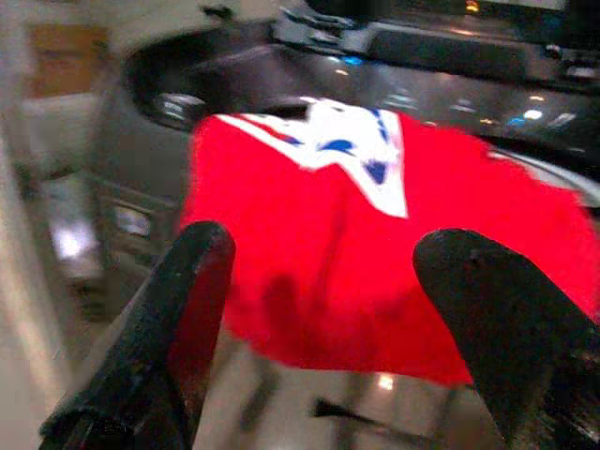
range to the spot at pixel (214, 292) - 0.084 m
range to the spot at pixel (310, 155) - 0.217 m
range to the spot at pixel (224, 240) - 0.095 m
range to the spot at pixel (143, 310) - 0.064 m
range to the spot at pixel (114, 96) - 0.274 m
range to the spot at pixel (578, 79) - 0.473 m
